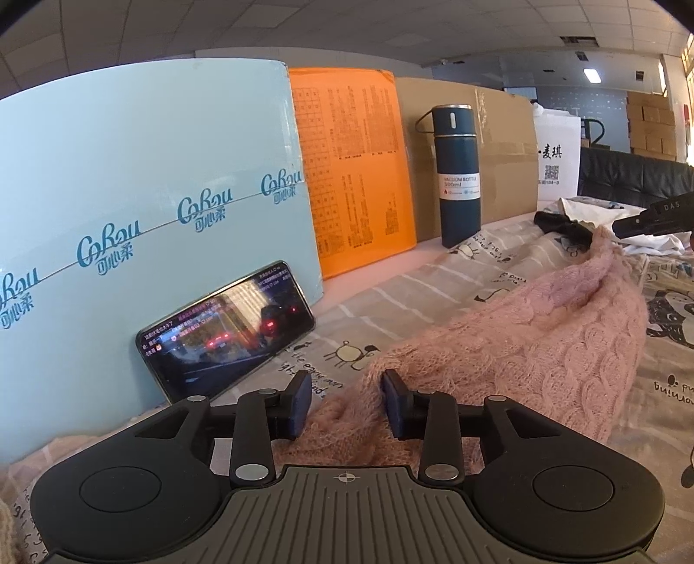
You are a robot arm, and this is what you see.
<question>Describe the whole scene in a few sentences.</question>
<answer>A pink knitted item lies stretched across a surface covered by a cloth with cartoon drawings, with a black gripper in the foreground and another dark device at the far right end. Behind it stand a light blue box, an orange printed panel, a brown cardboard box and a dark blue bottle, and a phone leans against the blue box. The room beyond has a tiled ceiling, a black leather sofa and stacked cardboard boxes.</answer>
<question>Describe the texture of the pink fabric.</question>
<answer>Chunky cable knit</answer>
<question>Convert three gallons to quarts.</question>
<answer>12 quarts</answer>
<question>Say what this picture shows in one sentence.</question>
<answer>A black two-fingered gripper is over a pink knitted item lying on a printed cloth, with a phone, a bottle and several boxes behind it.</answer>
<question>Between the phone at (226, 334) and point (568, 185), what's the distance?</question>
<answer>~94.2 cm.</answer>
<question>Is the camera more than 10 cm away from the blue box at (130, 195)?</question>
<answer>Yes.</answer>
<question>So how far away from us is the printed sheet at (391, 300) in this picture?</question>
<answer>~34.4 cm.</answer>
